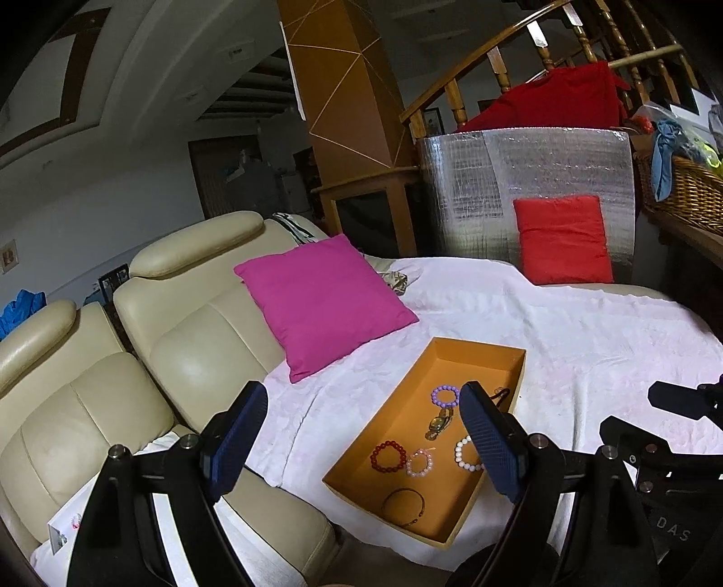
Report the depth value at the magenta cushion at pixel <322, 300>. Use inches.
28.5in
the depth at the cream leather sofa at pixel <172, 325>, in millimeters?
654mm
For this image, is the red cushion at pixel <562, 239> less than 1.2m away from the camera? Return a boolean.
true
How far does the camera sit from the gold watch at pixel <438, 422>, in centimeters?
43.5cm
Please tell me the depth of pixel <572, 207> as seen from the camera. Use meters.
0.842m
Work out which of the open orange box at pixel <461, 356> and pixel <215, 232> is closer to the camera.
the open orange box at pixel <461, 356>
